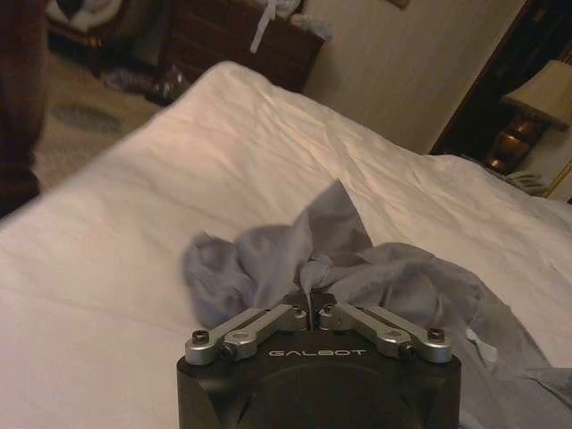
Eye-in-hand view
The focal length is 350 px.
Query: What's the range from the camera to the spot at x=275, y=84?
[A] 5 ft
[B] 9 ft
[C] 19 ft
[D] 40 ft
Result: B
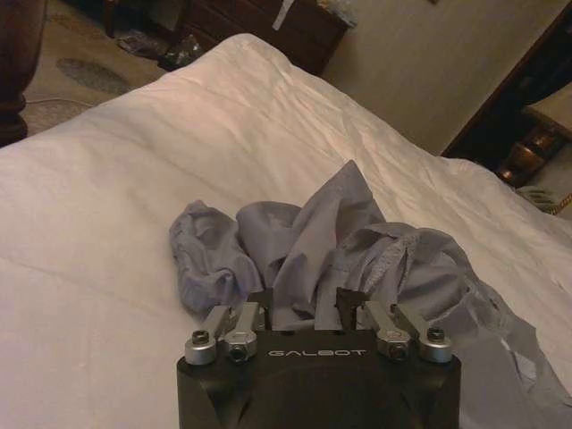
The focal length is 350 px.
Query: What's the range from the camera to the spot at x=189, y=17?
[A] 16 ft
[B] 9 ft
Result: B
